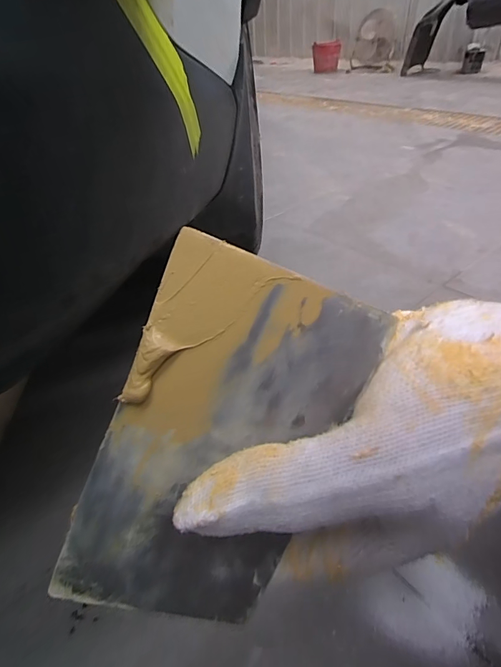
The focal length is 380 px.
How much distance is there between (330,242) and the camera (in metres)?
1.050

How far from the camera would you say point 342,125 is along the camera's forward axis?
2022mm

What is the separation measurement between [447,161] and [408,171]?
0.223m

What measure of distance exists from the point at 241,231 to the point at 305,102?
7.846 ft

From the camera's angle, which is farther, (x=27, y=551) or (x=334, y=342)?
(x=27, y=551)

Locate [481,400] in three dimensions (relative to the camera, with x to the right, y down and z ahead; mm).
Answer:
(64, 19, 102)

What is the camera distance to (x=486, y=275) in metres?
0.872

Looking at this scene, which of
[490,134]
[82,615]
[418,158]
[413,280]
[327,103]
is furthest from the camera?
[327,103]

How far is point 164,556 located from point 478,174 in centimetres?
167.4

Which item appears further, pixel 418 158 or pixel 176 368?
pixel 418 158

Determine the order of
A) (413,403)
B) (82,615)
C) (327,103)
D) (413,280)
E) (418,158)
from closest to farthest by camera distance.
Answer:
(413,403) < (82,615) < (413,280) < (418,158) < (327,103)

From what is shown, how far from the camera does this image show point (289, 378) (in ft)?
0.401

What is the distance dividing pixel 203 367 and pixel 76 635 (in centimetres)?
45.5

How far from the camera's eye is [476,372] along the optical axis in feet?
0.349

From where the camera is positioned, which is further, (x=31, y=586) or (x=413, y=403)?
(x=31, y=586)

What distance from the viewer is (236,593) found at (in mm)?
138

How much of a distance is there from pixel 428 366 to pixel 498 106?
2.653 metres

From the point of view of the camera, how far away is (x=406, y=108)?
2235 mm

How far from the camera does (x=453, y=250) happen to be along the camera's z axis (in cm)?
98.1

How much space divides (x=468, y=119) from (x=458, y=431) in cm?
239.5

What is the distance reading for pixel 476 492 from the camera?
0.335 ft

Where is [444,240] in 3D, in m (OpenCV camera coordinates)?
(0.531, -0.253, 1.023)

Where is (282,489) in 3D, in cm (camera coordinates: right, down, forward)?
(0.9, 4.5, 10.8)
